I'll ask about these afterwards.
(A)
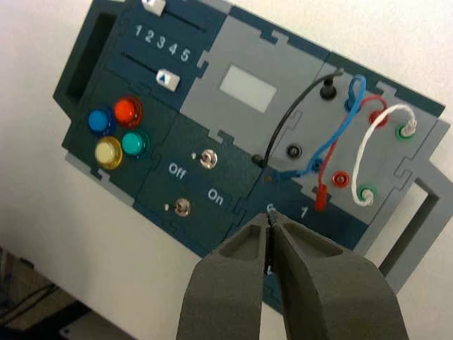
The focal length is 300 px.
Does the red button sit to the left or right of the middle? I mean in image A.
left
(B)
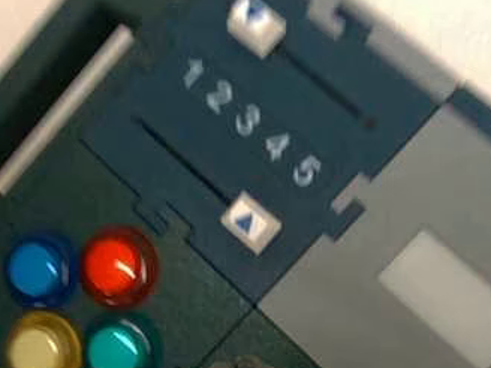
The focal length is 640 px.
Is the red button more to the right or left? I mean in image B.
left
